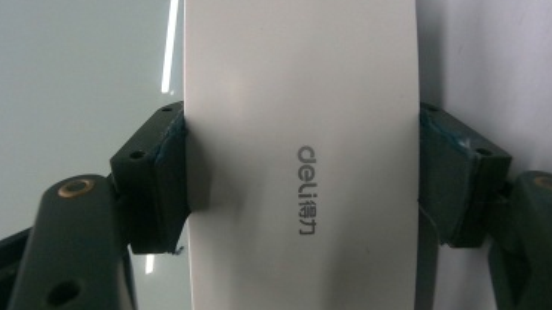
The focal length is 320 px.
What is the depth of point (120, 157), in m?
0.070
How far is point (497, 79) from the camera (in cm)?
8.8
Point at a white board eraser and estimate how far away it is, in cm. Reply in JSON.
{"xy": [300, 57], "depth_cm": 8.7}
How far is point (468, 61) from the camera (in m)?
0.096
